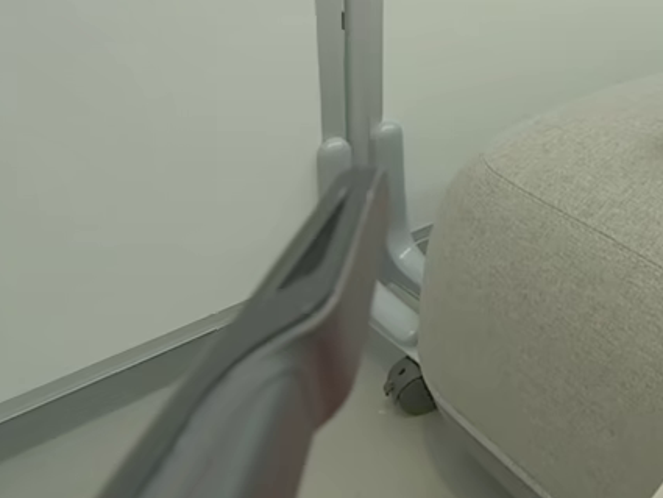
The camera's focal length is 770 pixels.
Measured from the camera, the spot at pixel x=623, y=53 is 39.8 inches away.
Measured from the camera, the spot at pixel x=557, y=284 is 19.3 inches away.
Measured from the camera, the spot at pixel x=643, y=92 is 23.6 inches away.
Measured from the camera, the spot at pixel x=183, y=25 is 26.3 inches away.
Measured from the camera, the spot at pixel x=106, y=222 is 28.2 inches away.
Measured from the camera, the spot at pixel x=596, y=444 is 18.9 inches away.
